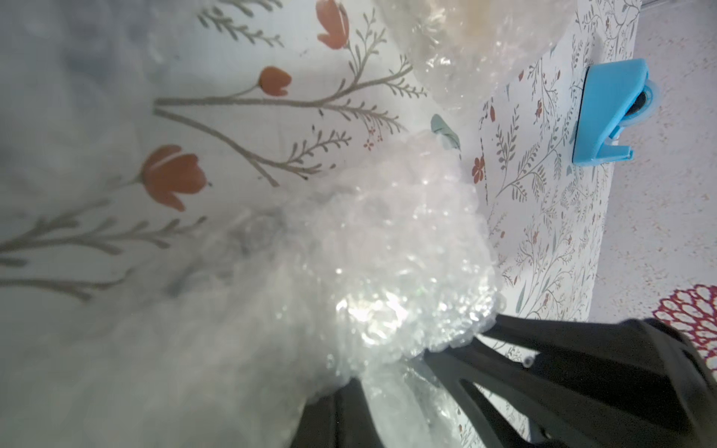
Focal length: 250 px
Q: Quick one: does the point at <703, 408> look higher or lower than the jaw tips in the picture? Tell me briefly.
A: In the picture, the point at <703, 408> appears lower than the jaw tips.
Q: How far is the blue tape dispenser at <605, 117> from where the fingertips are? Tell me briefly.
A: The distance from the fingertips to the blue tape dispenser at <605, 117> is 15.4 inches.
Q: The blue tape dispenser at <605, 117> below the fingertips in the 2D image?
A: No.
